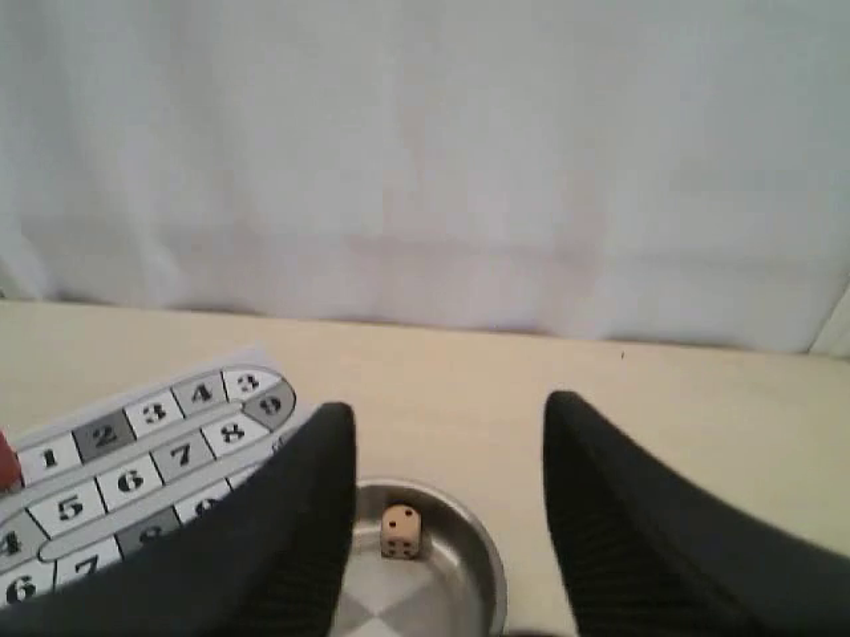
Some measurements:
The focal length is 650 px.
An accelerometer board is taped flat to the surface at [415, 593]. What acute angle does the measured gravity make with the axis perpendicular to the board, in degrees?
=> Approx. 1°.
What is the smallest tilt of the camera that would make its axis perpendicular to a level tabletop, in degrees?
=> Approx. 53°.
